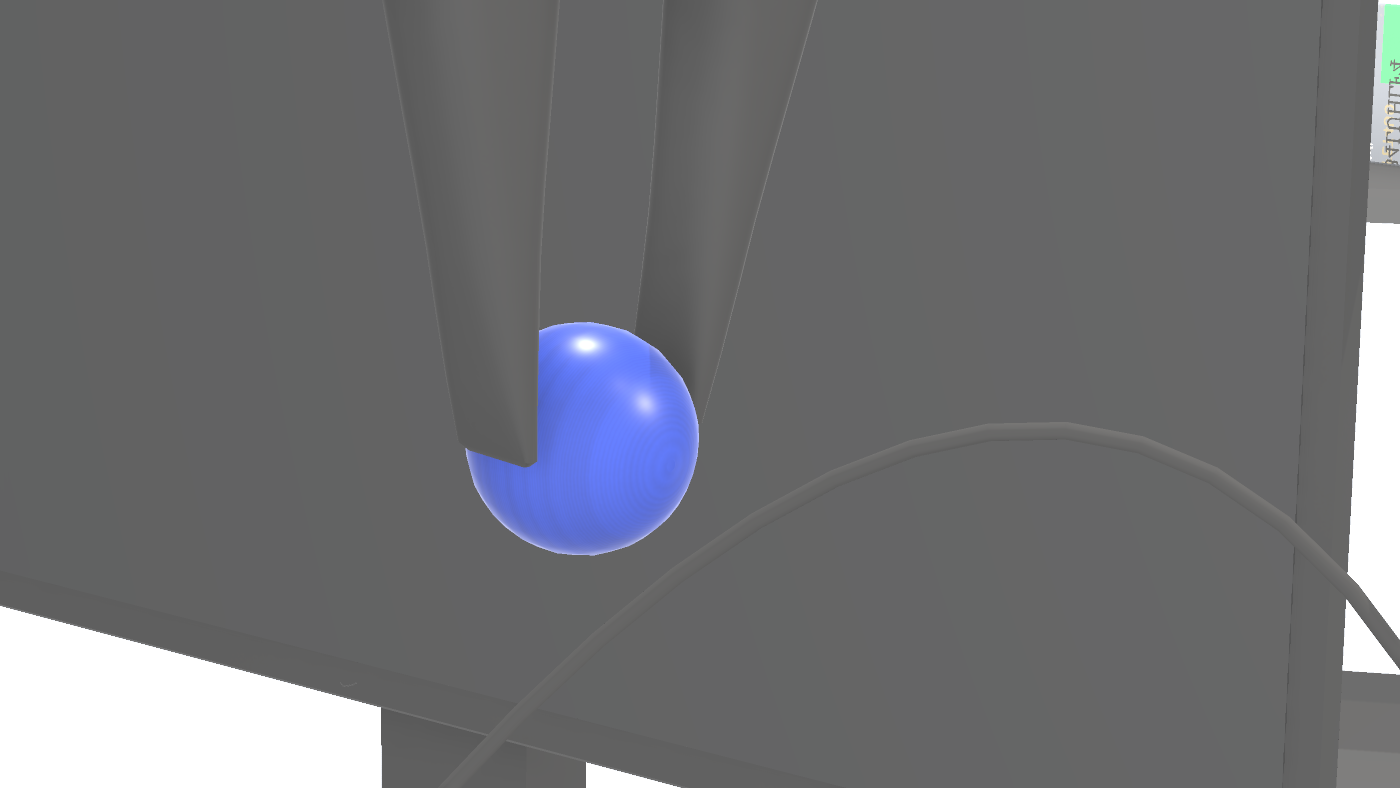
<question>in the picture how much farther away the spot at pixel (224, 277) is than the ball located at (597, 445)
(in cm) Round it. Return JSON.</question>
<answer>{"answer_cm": 39}</answer>
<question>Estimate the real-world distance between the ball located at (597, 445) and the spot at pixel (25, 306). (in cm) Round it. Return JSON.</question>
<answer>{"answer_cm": 49}</answer>
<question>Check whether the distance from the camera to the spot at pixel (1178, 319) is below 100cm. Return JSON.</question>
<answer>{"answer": true}</answer>
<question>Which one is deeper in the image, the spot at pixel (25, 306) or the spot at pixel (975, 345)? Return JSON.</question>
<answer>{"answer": "spot at pixel (25, 306)"}</answer>
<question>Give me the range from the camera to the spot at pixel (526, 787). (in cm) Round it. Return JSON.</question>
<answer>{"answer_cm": 92}</answer>
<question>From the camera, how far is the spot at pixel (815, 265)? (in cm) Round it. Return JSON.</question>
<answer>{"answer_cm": 82}</answer>
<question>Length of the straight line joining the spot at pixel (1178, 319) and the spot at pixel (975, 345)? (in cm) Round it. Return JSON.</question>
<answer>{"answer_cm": 6}</answer>
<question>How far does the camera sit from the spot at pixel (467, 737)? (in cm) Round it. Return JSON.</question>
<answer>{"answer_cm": 93}</answer>
